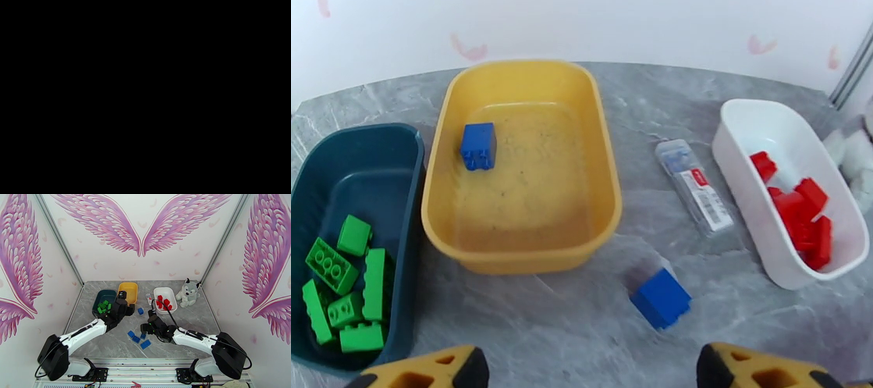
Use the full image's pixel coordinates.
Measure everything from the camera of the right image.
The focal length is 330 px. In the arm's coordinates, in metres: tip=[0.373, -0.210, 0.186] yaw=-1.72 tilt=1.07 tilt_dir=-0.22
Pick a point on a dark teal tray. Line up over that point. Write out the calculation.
Dark teal tray: at (408, 142)
Going straight down, the gripper lands at: (567, 379)
Gap right in the image ≈ -0.173 m
Gap up in the image ≈ 0.198 m
Image right, in the arm's axes = (cos(yaw), sin(yaw)) = (cos(-1.72), sin(-1.72)) = (-0.149, -0.989)
Image up, in the arm's axes = (-sin(yaw), cos(yaw)) = (0.989, -0.149)
Move = gap right × image right + gap up × image up = -0.173 × (-0.149, -0.989) + 0.198 × (0.989, -0.149) = (0.222, 0.142) m
Target = tip + move = (0.373, -0.210) + (0.222, 0.142) = (0.595, -0.068) m
Distance to move = √(0.222² + 0.142²) = 0.264 m
Already lined up (within 0.02 m)? 0.264 ≥ 0.02, so no
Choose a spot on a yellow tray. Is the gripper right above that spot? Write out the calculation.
Yellow tray: at (525, 190)
Going straight down, the gripper lands at: (567, 379)
Gap right in the image ≈ -0.049 m
Gap up in the image ≈ 0.182 m
Image right, in the arm's axes = (cos(yaw), sin(yaw)) = (cos(-1.72), sin(-1.72)) = (-0.149, -0.989)
Image up, in the arm's axes = (-sin(yaw), cos(yaw)) = (0.989, -0.149)
Move = gap right × image right + gap up × image up = -0.049 × (-0.149, -0.989) + 0.182 × (0.989, -0.149) = (0.187, 0.021) m
Target = tip + move = (0.373, -0.210) + (0.187, 0.021) = (0.560, -0.189) m
Distance to move = √(0.187² + 0.021²) = 0.188 m
Lined up (within 0.02 m)? 0.188 ≥ 0.02, so no
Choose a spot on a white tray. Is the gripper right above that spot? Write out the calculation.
White tray: at (744, 158)
Going straight down, the gripper lands at: (567, 379)
Gap right in the image ≈ 0.173 m
Gap up in the image ≈ 0.201 m
Image right, in the arm's axes = (cos(yaw), sin(yaw)) = (cos(-1.72), sin(-1.72)) = (-0.149, -0.989)
Image up, in the arm's axes = (-sin(yaw), cos(yaw)) = (0.989, -0.149)
Move = gap right × image right + gap up × image up = 0.173 × (-0.149, -0.989) + 0.201 × (0.989, -0.149) = (0.173, -0.201) m
Target = tip + move = (0.373, -0.210) + (0.173, -0.201) = (0.546, -0.411) m
Distance to move = √(0.173² + (-0.201)²) = 0.265 m
Lined up (within 0.02 m)? 0.265 ≥ 0.02, so no
